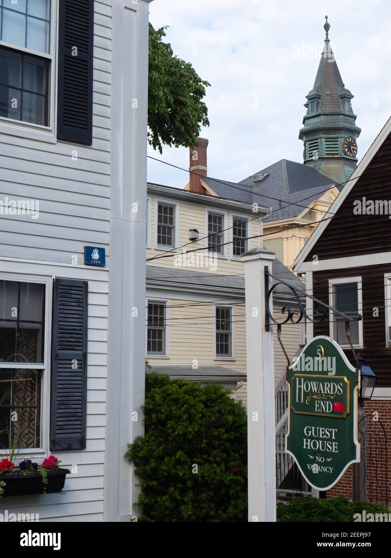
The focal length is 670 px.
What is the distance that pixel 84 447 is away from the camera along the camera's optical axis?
7.20m

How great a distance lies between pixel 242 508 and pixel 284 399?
40.2 feet

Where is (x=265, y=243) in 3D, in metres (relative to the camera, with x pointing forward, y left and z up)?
(39.34, -4.11, 2.06)

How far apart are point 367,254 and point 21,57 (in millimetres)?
12352

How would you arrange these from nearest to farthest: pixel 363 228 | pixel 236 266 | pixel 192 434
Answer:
pixel 192 434, pixel 363 228, pixel 236 266

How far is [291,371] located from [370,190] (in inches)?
474

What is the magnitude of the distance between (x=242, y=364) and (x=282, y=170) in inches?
980

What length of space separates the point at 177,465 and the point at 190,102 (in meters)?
14.6

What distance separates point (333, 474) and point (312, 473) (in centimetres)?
28

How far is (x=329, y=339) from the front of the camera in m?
6.62

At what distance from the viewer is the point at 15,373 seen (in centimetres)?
692

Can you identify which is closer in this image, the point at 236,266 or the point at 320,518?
the point at 320,518

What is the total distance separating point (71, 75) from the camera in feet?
25.1

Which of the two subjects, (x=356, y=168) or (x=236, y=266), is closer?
(x=356, y=168)

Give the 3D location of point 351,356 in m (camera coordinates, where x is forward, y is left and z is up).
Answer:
(18.25, -4.26, -2.10)

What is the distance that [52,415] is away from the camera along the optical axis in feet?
23.0

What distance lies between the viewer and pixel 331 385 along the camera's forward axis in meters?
6.46

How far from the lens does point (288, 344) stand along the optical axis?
2772cm

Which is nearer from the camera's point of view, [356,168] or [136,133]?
[136,133]

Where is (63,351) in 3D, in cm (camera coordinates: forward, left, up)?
(717, 141, -78)

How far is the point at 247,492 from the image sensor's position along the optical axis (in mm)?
7078

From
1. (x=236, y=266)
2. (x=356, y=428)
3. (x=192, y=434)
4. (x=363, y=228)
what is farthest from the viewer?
(x=236, y=266)

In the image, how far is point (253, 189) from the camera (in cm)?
4672
